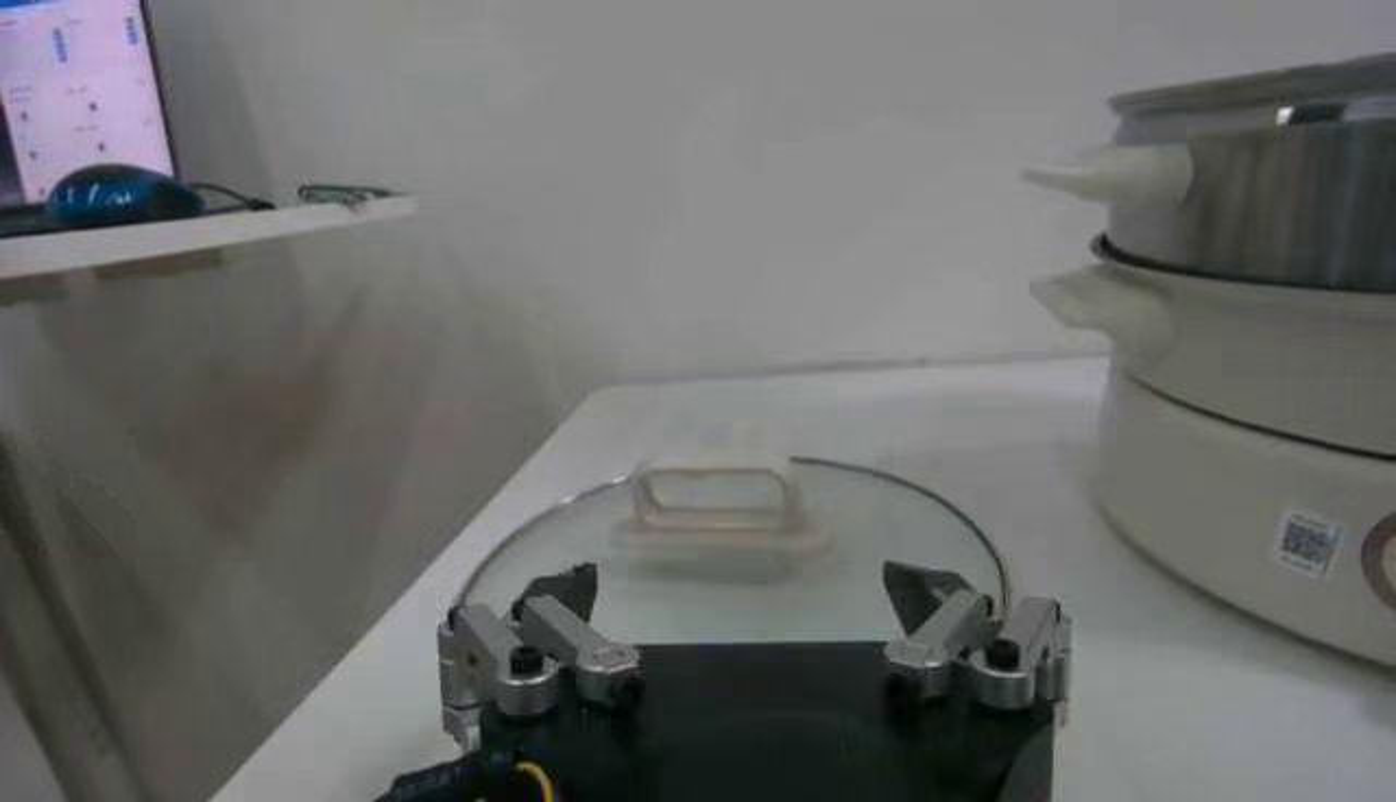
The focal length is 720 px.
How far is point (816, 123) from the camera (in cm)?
63.6
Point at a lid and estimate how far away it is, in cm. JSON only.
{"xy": [729, 567], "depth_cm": 39.1}
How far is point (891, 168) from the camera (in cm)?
64.0
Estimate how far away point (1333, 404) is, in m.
0.25
